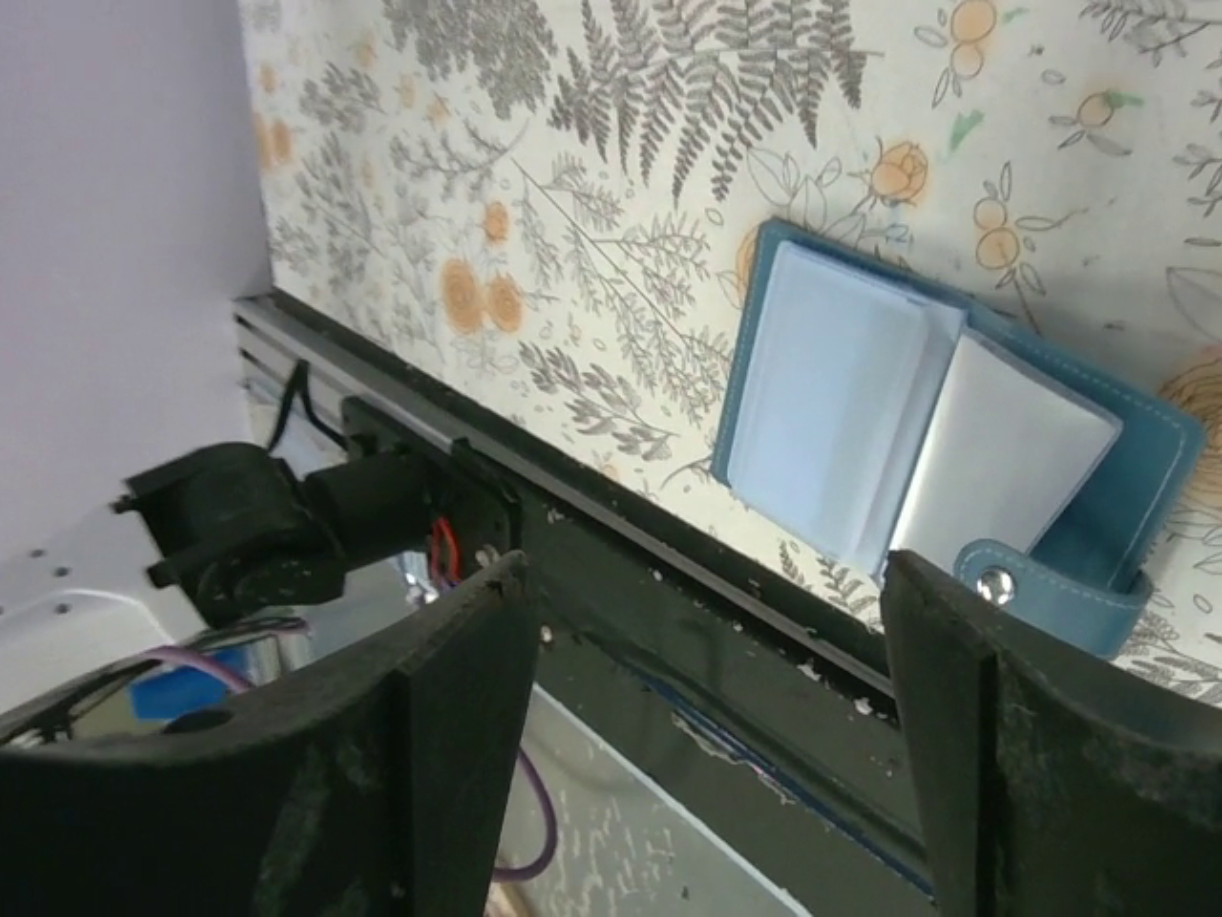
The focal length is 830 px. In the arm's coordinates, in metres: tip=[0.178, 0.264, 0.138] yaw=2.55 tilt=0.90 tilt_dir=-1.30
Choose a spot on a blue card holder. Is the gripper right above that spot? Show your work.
Blue card holder: pixel (1074, 587)
Spot straight below the gripper: (1000, 432)
Gap right in the picture ≈ 0.033 m
Gap up in the picture ≈ -0.027 m
Picture right, in the arm's axes = (cos(yaw), sin(yaw)) = (cos(2.55), sin(2.55)) = (-0.830, 0.558)
Picture up, in the arm's axes = (-sin(yaw), cos(yaw)) = (-0.558, -0.830)
Move = gap right × picture right + gap up × picture up = 0.033 × (-0.830, 0.558) + (-0.027) × (-0.558, -0.830) = (-0.012, 0.041) m
New position = tip + move = (0.178, 0.264) + (-0.012, 0.041) = (0.166, 0.305) m
Length of the move = √((-0.012)² + 0.041²) = 0.043 m
Lined up (within 0.02 m)? 0.043 ≥ 0.02, so no
